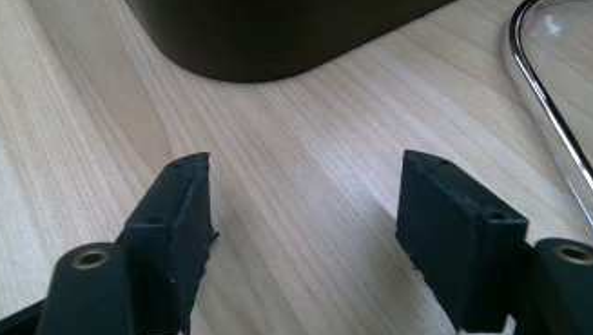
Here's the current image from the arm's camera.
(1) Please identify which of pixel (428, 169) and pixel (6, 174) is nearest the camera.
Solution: pixel (428, 169)
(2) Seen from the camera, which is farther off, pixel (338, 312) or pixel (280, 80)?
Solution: pixel (280, 80)
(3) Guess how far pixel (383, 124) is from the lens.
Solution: 5.0 inches
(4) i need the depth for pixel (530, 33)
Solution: 5.9 inches
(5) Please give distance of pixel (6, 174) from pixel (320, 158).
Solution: 3.7 inches
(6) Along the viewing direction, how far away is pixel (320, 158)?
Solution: 4.7 inches
